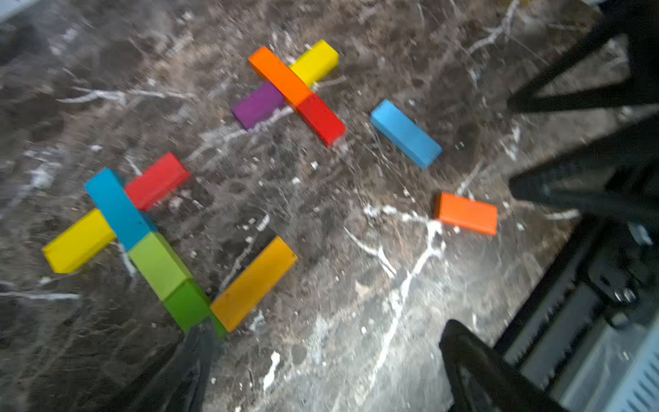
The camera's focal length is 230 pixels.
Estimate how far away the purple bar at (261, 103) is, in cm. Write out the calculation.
Actual size ≈ 5.9 cm
Opposite edges: (239, 121), (278, 91)
Apparent size = √((278 − 239)² + (121 − 91)²) = 49 px
Depth = focal length × actual size ÷ apparent size = 230 × 5.9 ÷ 49 = 27.7 cm
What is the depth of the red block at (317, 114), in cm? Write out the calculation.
Actual size ≈ 6.1 cm
Opposite edges: (304, 100), (338, 138)
Apparent size = √((338 − 304)² + (138 − 100)²) = 51 px
Depth = focal length × actual size ÷ apparent size = 230 × 6.1 ÷ 51 = 27.5 cm
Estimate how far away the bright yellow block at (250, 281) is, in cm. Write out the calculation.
Actual size ≈ 3.1 cm
Opposite edges: (242, 273), (265, 295)
Apparent size = √((265 − 242)² + (295 − 273)²) = 32 px
Depth = focal length × actual size ÷ apparent size = 230 × 3.1 ÷ 32 = 22.3 cm
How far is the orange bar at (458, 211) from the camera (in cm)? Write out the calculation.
Actual size ≈ 6.6 cm
Opposite edges: (435, 205), (497, 221)
Apparent size = √((497 − 435)² + (221 − 205)²) = 64 px
Depth = focal length × actual size ÷ apparent size = 230 × 6.6 ÷ 64 = 23.7 cm
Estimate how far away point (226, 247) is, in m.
0.249
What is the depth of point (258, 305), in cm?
23.6
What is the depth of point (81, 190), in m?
0.261
